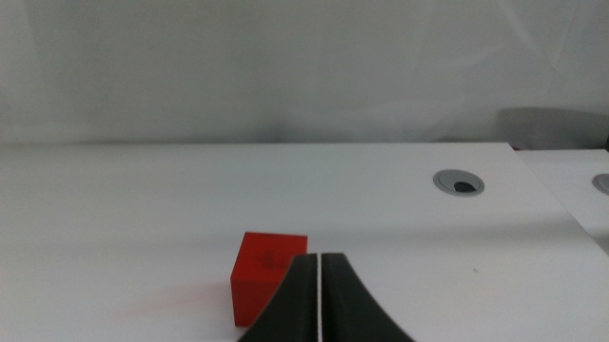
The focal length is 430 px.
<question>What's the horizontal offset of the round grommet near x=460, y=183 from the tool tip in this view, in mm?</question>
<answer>176 to the right</answer>
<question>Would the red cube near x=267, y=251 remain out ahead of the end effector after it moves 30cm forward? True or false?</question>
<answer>False</answer>
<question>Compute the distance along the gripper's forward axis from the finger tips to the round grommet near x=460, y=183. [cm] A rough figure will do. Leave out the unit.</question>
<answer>37</answer>
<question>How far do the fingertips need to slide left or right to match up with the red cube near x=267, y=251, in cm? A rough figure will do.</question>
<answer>3 to the left</answer>
